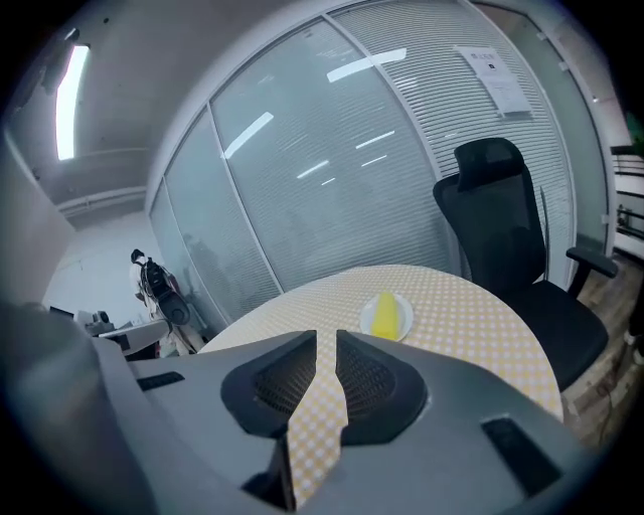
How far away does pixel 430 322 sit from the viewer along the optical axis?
26.1 cm

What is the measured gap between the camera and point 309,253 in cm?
88.2

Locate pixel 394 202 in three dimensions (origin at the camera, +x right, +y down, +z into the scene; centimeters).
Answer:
(33.5, -25.5, 65.2)

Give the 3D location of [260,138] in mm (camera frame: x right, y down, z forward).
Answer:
(-376, -709, 735)

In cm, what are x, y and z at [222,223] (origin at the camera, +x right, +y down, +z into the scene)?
(-76.5, -25.5, 102.9)

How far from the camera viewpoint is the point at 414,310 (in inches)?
12.44

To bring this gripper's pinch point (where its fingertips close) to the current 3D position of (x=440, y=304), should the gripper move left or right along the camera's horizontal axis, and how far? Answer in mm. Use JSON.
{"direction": "right", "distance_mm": 273}

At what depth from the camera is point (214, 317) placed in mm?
1612

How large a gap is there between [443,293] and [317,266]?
66.4 cm

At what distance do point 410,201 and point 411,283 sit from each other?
41.7 cm

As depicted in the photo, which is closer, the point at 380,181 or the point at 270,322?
the point at 270,322

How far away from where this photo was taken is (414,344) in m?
0.235

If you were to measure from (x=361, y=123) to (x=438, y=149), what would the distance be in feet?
1.216

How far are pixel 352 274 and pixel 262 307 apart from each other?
0.485 m

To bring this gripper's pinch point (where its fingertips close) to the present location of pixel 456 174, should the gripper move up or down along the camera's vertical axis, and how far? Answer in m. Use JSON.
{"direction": "up", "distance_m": 0.380}

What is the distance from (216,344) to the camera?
50.6cm

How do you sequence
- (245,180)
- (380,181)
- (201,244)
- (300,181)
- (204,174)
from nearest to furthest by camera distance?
(380,181)
(300,181)
(245,180)
(204,174)
(201,244)

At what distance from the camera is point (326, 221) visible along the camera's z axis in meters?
0.787

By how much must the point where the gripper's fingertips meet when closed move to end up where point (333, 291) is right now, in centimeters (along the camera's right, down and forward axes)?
(4.8, 8.2, 48.7)

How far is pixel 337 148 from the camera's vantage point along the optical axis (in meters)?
0.644

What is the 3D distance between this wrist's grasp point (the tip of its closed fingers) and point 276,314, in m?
0.555

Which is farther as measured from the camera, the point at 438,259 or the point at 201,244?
the point at 201,244

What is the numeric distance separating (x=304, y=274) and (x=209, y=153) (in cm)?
117.0

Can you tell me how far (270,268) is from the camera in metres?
1.010

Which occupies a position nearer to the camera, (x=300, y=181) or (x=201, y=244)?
(x=300, y=181)

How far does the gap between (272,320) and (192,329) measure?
1.940 m

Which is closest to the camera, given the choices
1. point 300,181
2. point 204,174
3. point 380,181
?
point 380,181
